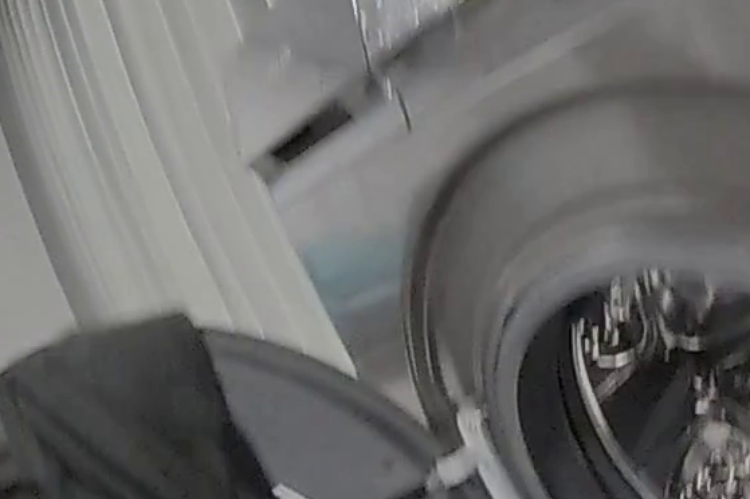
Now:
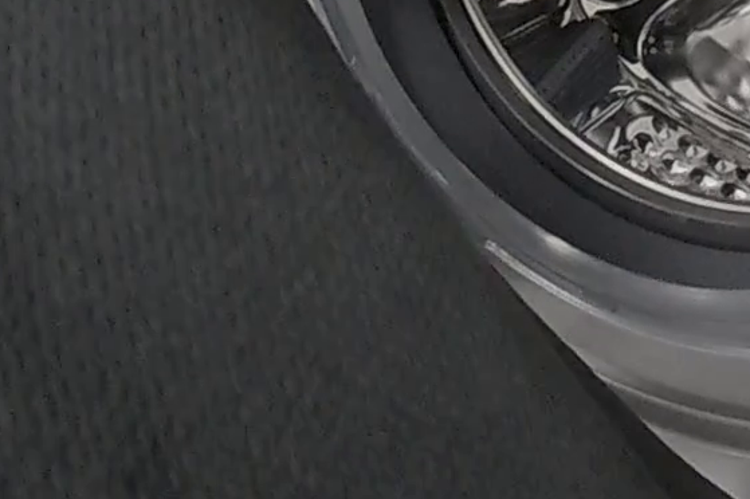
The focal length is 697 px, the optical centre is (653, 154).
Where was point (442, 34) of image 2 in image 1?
[580, 454]
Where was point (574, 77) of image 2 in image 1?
[664, 426]
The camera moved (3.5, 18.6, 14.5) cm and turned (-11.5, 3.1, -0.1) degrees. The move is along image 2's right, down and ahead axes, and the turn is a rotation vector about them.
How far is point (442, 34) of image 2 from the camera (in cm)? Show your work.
Same point in image 1: (580, 454)
Lens distortion: too large to triangulate
Depth by eye ≈ 35.6 cm
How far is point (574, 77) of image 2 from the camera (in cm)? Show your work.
Same point in image 1: (664, 426)
Lens distortion: too large to triangulate
Depth by eye ≈ 53.3 cm
